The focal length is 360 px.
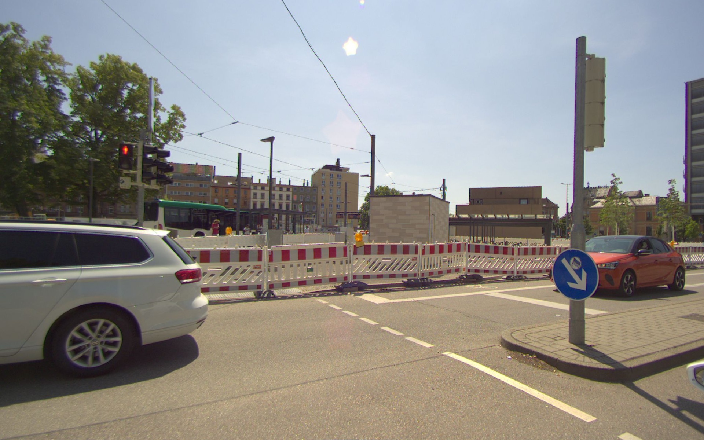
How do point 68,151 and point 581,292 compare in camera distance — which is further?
point 68,151

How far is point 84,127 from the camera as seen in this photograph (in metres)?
46.0

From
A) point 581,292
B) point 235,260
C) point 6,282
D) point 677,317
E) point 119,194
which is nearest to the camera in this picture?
point 6,282

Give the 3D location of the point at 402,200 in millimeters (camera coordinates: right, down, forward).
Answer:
(2031, -917, 15306)

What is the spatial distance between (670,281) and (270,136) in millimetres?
13204

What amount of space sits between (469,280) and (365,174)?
12.7m

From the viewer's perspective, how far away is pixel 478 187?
1976 inches

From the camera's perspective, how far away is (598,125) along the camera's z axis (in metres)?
4.47

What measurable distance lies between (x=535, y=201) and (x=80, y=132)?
55.7m

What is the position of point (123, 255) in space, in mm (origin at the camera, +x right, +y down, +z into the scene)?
(-2412, 325, 3758)

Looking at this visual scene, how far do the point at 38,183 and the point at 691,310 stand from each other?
5644 centimetres

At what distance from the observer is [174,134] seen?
45.0 meters

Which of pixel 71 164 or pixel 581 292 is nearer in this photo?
pixel 581 292

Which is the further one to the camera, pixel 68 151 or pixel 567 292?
pixel 68 151

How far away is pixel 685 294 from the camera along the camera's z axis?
8.66 m

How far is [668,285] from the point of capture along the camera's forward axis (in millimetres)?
9903

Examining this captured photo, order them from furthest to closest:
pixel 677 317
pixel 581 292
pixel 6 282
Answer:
pixel 677 317
pixel 581 292
pixel 6 282

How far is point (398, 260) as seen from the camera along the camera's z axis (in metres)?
15.4

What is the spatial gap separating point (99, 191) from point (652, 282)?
50705 mm

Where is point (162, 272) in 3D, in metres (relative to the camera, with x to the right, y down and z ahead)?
(-2.03, 0.51, 3.81)

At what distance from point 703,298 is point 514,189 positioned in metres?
43.5

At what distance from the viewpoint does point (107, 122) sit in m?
42.3

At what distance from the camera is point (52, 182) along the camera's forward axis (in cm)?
3742
